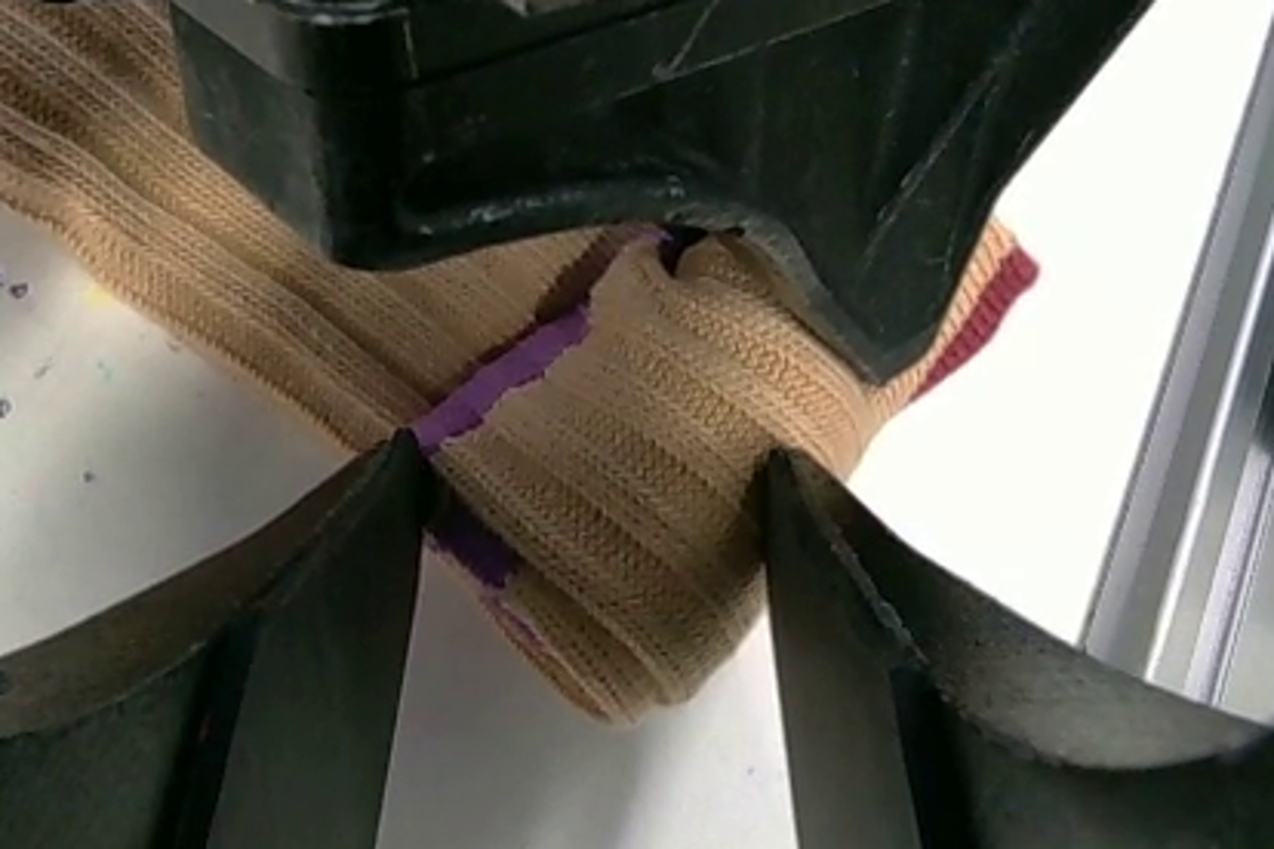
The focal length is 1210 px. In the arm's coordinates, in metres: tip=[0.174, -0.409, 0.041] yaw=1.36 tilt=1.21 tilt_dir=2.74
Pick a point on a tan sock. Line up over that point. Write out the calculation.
Tan sock: at (610, 502)
Spot straight below the gripper: (590, 470)
Gap right in the image ≈ -0.001 m
Gap up in the image ≈ -0.004 m
Image right, in the arm's axes = (cos(yaw), sin(yaw)) = (cos(1.36), sin(1.36)) = (0.209, 0.978)
Image up, in the arm's axes = (-sin(yaw), cos(yaw)) = (-0.978, 0.209)
Move = gap right · image right + gap up · image up = -0.001 · (0.209, 0.978) + (-0.004) · (-0.978, 0.209) = (0.004, -0.002) m
Goal = tip + move = (0.174, -0.409) + (0.004, -0.002) = (0.178, -0.411) m
Distance to move = √(0.004² + (-0.002)²) = 0.004 m
Lined up to begin with (within 0.02 m)? 0.004 < 0.02, so yes
